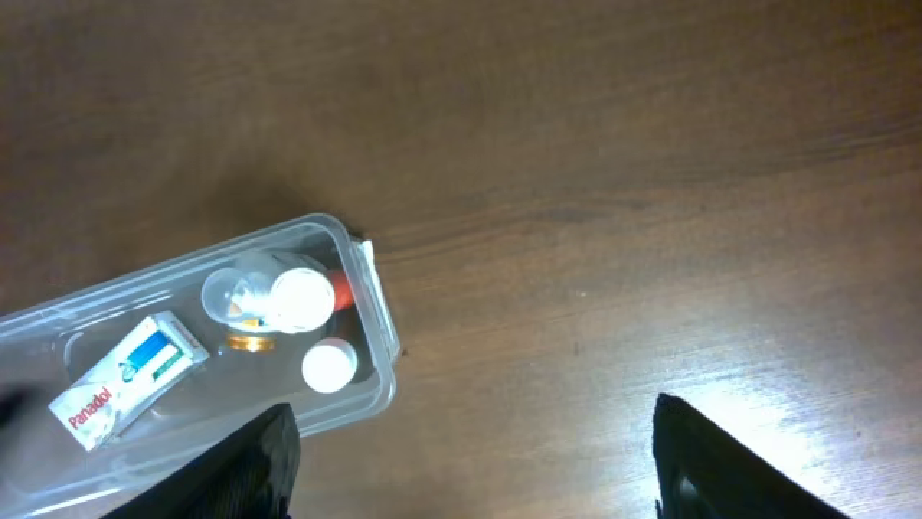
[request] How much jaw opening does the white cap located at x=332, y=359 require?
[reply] Probably around 34 millimetres.
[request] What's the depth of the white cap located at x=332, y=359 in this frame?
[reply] It's roughly 278 millimetres from the lens.
